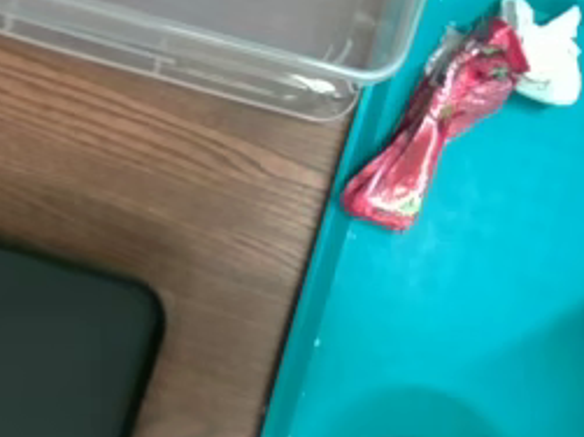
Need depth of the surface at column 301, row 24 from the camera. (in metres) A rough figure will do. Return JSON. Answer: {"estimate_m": 0.46}
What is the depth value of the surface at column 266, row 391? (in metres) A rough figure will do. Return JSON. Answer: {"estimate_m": 0.45}
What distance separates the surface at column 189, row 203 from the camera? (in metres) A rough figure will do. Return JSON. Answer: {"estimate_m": 0.45}
